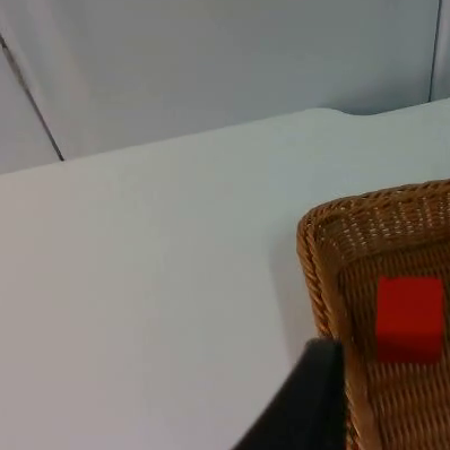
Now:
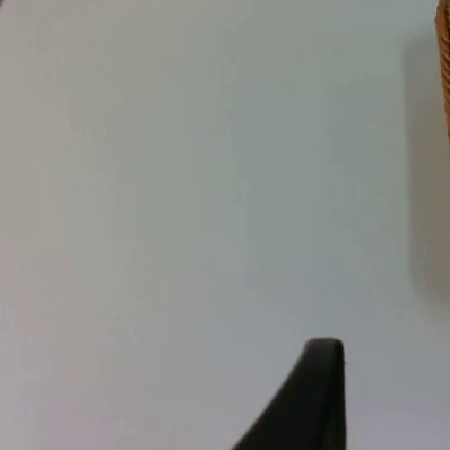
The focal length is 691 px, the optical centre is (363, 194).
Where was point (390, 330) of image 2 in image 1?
out of view
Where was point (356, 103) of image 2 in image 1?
[233, 337]
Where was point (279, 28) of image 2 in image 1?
[136, 255]
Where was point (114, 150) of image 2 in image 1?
out of view
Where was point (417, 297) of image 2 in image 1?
out of view
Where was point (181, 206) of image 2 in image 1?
out of view
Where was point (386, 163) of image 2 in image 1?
hidden
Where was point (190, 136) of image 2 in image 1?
[64, 424]
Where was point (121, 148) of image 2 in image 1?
out of view
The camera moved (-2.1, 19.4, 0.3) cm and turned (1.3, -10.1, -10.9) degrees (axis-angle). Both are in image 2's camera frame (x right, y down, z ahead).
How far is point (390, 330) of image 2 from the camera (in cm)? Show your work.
In image 1: out of view, so can't triangulate
Depth by eye ≈ 44.0 cm
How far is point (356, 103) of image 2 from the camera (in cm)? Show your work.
In image 1: (233, 337)
Lens distortion: small
Without the rotation = (233, 337) rotated by (-1.3, 10.1, 10.9) degrees = (330, 335)
Parallax in y = 335 − 103 = 232 px
Pixels from centre = 335 − 194 = 141 px
Depth = (focal length × move down − pixels from centre × move ahead) ÷ parallax = (691 × 19.4 − 141 × 0.3) ÷ 232 = (13405.4 − 42.3) ÷ 232 = 13363.1 ÷ 232 = 57.6 cm
